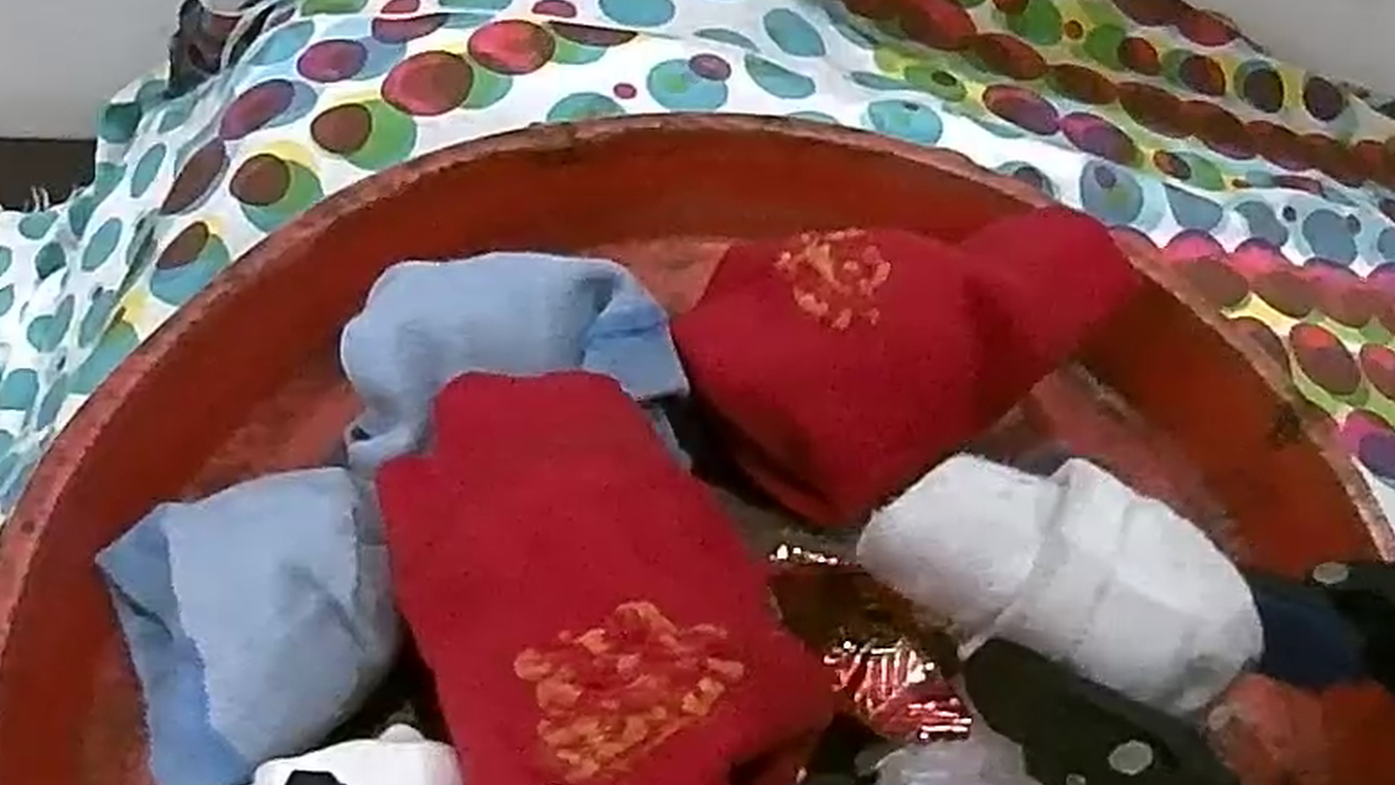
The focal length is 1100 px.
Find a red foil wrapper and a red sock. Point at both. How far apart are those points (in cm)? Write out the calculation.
Red foil wrapper: at (887, 660), depth ≈ 20.3 cm
Red sock: at (629, 692), depth ≈ 15.8 cm
Offset across the image ≈ 5.3 cm
Depth offset = 20.3 − 15.8 = 4.5 cm
Straight-line distance = √(offset across the image² + depth offset²) = √(5.3² + 4.5²) = 7.0 cm
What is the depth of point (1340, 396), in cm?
29.3
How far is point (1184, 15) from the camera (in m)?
0.376
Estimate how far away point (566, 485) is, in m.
0.179
